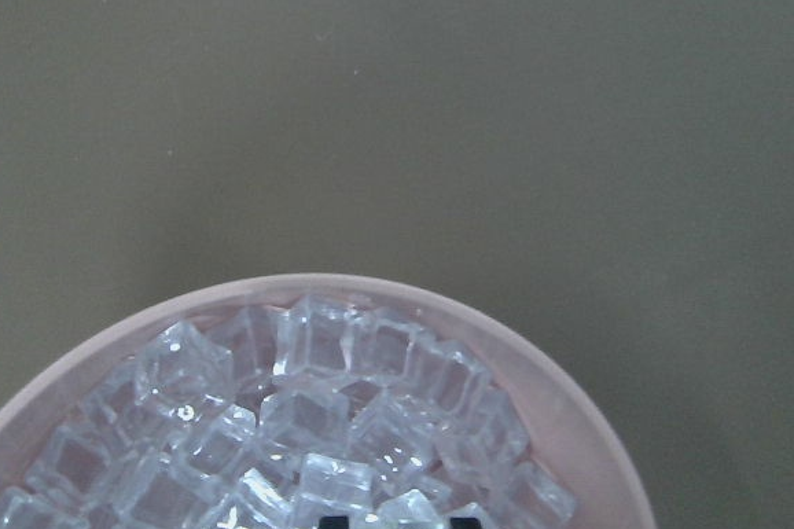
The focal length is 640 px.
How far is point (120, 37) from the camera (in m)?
0.245
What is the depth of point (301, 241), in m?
0.256
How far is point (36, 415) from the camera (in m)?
0.157
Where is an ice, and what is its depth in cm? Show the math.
Position in the image: (182, 371)
Edge pixels: (160, 412), (209, 342)
Size in the image = √((209 - 160)² + (412 - 342)²) = 85 px
Real size ≈ 2.5 cm
Depth = focal length · real size / size in the image = 640 · 2.5 / 85 = 18.8 cm
